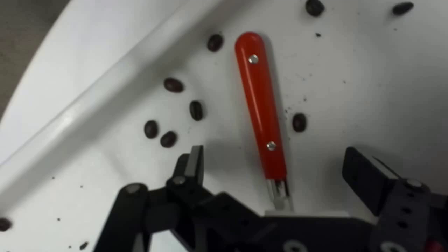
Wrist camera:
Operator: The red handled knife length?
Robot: 4.3 in.
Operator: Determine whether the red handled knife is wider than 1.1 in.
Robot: No.
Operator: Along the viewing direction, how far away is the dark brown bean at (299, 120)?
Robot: 6.2 in.
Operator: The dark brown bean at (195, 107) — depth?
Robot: 6.2 in.
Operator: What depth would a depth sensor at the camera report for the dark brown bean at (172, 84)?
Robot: 6.2 in.
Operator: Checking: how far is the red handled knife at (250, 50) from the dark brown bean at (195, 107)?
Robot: 1.8 in.
